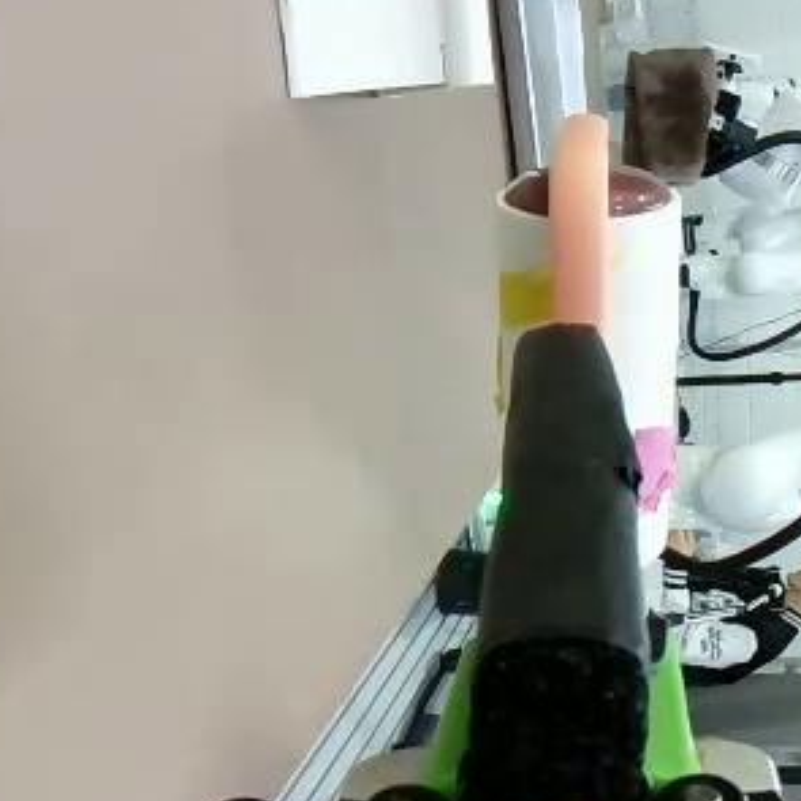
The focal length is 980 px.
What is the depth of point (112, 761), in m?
0.342
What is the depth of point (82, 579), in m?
0.334
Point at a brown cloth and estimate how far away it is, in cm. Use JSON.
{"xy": [674, 85], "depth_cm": 109.0}
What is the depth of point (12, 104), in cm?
29.4
